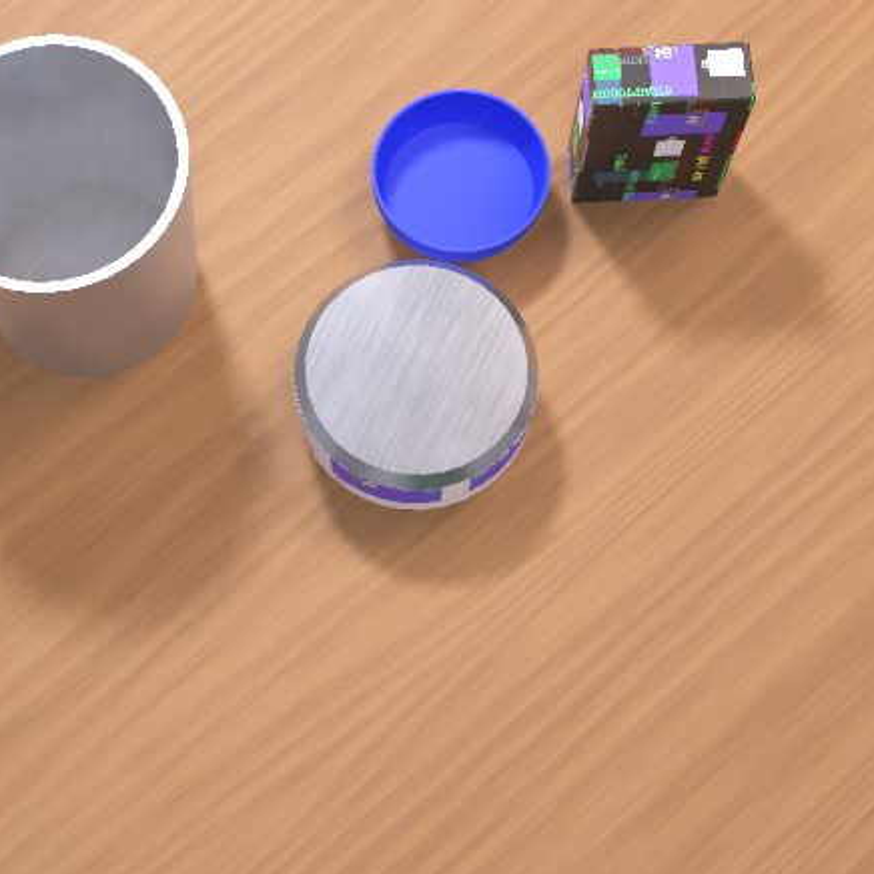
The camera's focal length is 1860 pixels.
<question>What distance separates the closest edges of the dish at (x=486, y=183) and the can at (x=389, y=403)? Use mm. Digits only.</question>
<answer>8</answer>
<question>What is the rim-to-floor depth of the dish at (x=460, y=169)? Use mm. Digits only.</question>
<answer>18</answer>
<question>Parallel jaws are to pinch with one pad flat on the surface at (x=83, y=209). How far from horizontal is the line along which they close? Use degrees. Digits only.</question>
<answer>90</answer>
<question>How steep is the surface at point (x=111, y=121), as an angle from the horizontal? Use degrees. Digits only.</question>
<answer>86</answer>
